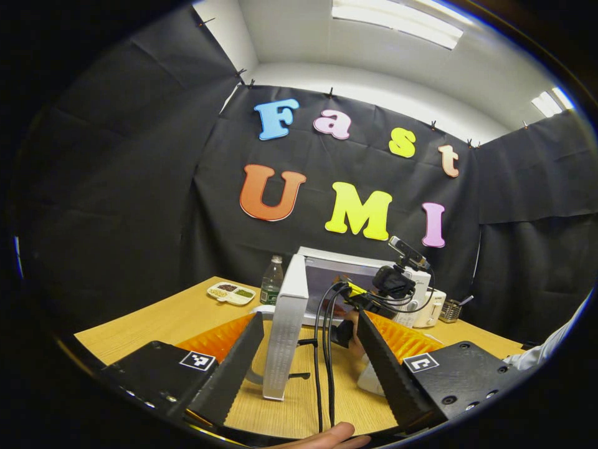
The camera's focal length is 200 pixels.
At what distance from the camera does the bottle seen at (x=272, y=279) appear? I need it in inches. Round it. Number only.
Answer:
21
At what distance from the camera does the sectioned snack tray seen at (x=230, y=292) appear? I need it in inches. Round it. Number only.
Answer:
25
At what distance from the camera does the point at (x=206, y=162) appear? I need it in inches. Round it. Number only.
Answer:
34
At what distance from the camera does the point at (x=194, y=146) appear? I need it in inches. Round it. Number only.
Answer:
30
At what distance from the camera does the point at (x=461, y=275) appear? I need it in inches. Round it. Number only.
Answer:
34
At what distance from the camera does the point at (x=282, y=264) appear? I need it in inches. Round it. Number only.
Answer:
36
